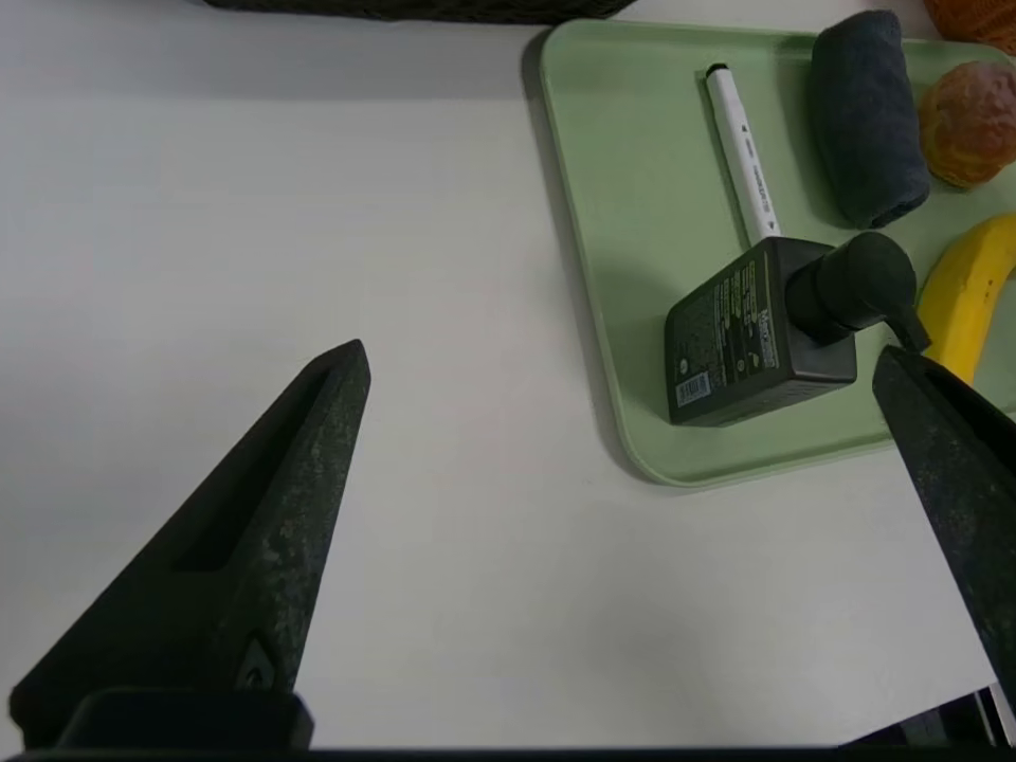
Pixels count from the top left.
From where the picture was taken, the grey cloth is about 39.8 centimetres away.
Of the green tray and the dark bottle, the one nearer the lens is the dark bottle.
The span of the dark bottle from edge to edge is 6.6 centimetres.
